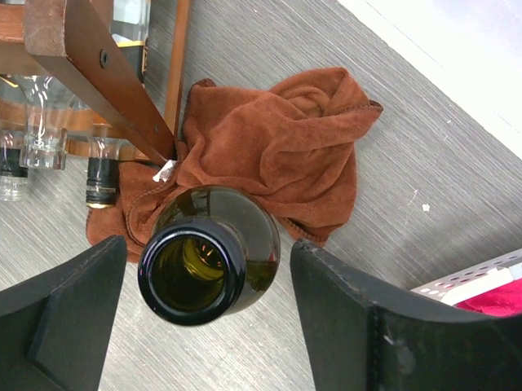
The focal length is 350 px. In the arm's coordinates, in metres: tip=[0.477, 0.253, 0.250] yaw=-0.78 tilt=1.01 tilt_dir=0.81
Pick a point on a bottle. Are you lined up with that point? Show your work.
Bottle: pixel (235, 256)
Where the gripper would land if it went straight down: (205, 242)
Error right in the picture: about 0.010 m
Error up in the picture: about -0.004 m
Picture right, in the arm's axes = (cos(yaw), sin(yaw)) = (cos(-0.78), sin(-0.78)) = (0.711, -0.703)
Picture up, in the arm's axes = (-sin(yaw), cos(yaw)) = (0.703, 0.711)
Move = error right * picture right + error up * picture up = 0.010 * (0.711, -0.703) + (-0.004) * (0.703, 0.711) = (0.004, -0.010) m
Goal = tip + move = (0.477, 0.253) + (0.004, -0.010) = (0.481, 0.243) m
Distance to move = sqrt(0.004^2 + (-0.010)^2) = 0.011 m
Lined up (within 0.02 m)? 0.011 < 0.02, so yes
